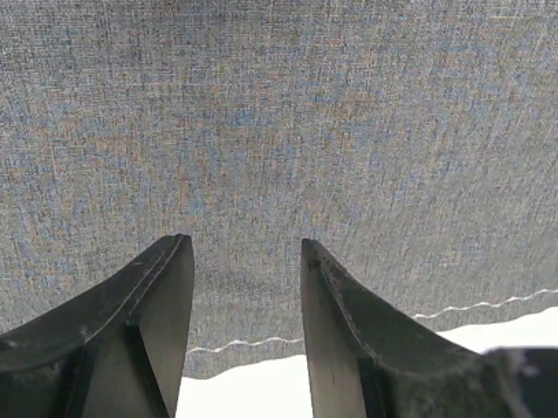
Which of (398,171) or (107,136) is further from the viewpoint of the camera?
(398,171)

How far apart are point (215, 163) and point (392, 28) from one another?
0.088m

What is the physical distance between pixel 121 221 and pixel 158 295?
0.132m

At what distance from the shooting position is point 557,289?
0.360 meters

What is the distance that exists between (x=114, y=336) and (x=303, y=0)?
0.147 m

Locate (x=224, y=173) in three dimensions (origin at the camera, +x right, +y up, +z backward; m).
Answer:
(-0.023, 0.015, -0.228)

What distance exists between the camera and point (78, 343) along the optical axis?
2.94 inches

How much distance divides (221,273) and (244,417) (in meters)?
0.143

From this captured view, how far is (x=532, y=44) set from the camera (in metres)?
0.226

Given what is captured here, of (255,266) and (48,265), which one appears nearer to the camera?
(48,265)

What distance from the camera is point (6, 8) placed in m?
0.163

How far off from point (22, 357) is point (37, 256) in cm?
17.8

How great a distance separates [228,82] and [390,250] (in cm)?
13.8

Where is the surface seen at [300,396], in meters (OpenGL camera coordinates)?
(0.014, -0.125, -0.362)

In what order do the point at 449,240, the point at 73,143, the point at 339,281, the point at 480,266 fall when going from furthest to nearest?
1. the point at 480,266
2. the point at 449,240
3. the point at 73,143
4. the point at 339,281

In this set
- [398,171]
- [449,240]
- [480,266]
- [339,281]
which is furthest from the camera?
[480,266]

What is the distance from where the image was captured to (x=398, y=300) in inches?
12.64

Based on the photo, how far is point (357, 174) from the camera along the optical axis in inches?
9.75

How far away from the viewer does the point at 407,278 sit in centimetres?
31.0

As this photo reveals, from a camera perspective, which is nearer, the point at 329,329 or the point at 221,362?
the point at 329,329

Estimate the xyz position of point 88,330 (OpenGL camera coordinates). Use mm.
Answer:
(-29, -19, -81)

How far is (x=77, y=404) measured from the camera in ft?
0.208

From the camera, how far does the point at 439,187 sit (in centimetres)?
26.7
